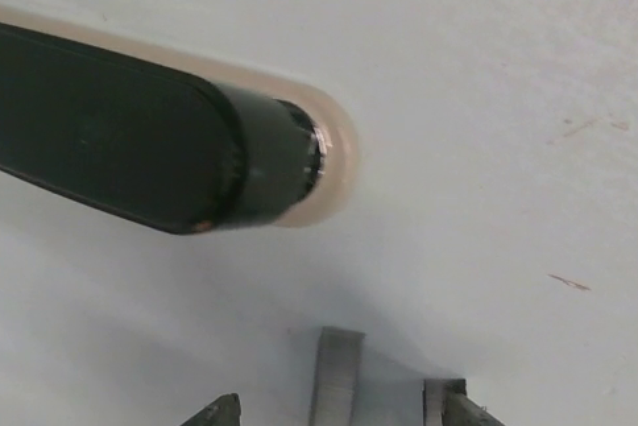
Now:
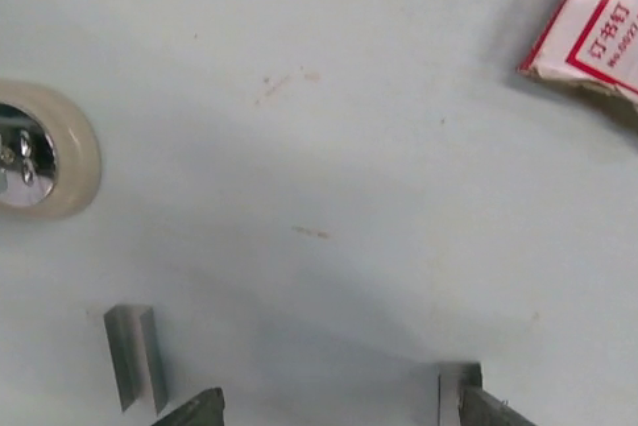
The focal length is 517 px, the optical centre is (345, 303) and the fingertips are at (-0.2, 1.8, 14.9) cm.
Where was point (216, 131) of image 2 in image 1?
[497, 164]
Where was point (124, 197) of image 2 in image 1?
[366, 215]
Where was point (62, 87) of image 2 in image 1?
[341, 94]
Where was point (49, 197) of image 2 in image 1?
[302, 204]
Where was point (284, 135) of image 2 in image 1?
[570, 179]
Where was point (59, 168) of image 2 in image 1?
[323, 176]
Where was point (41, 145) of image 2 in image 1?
[317, 151]
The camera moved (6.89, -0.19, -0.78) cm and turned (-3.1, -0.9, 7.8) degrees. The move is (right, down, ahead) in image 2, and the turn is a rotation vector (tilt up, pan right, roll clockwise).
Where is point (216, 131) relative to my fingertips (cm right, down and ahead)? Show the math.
In image 1: (497, 164)
Lens distortion: small
Without the rotation = (497, 164) rotated by (3.1, 0.9, -7.8) degrees = (486, 112)
Shift in x = 486 - 216 = 270 px
Pixels from centre = 486 - 345 = 141 px
Depth = (focal length * move right - pixels from centre * move ahead) / shift = (517 * 6.89 - 141 * (-0.78)) / 270 = (3562.13 - (-109.98)) / 270 = 3672.11 / 270 = 13.6 cm
Right of the camera = (x - centre x) * depth / focal length = (216 - 345) * 13.6 / 517 = -3.4 cm
Down from the camera = (y - centre y) * depth / focal length = (131 - 303) * 13.6 / 517 = -4.5 cm
Offset = (right, down, depth) - fingertips = (-3.4, -4.5, 13.6) - (-0.2, 1.8, 14.9) = (-3.2, -6.3, -1.3) cm
Between the fingers? no
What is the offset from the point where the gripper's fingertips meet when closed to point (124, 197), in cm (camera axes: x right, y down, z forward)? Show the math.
In image 1: (366, 215)
Lens distortion: small
Without the rotation = (366, 215) rotated by (3.1, 0.9, -7.8) degrees = (360, 183)
Shift in x = 360 - 124 = 236 px
Pixels from centre = 360 - 345 = 15 px
Depth = (focal length * move right - pixels from centre * move ahead) / shift = (517 * 6.89 - 15 * (-0.78)) / 236 = (3562.13 - (-11.7)) / 236 = 3573.83 / 236 = 15.1 cm
Right of the camera = (x - centre x) * depth / focal length = (124 - 345) * 15.1 / 517 = -6.5 cm
Down from the camera = (y - centre y) * depth / focal length = (197 - 303) * 15.1 / 517 = -3.1 cm
Offset = (right, down, depth) - fingertips = (-6.5, -3.1, 15.1) - (-0.2, 1.8, 14.9) = (-6.3, -4.9, 0.2) cm
Between the fingers? no
